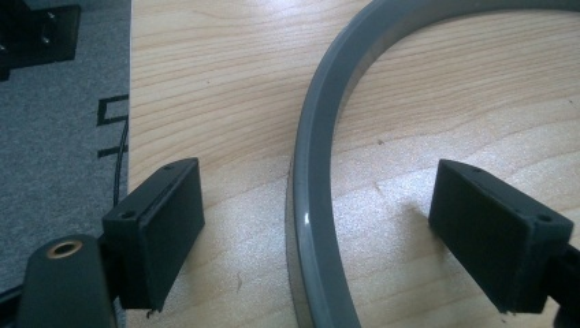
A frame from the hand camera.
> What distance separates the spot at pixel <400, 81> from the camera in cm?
13.5 cm
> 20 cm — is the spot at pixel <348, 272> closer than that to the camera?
yep
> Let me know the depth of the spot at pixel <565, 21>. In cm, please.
15.4 cm
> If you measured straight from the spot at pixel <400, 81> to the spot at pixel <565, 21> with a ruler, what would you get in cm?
10.2 cm
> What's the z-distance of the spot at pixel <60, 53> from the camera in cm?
100.2 cm
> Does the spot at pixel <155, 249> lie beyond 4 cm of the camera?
yep
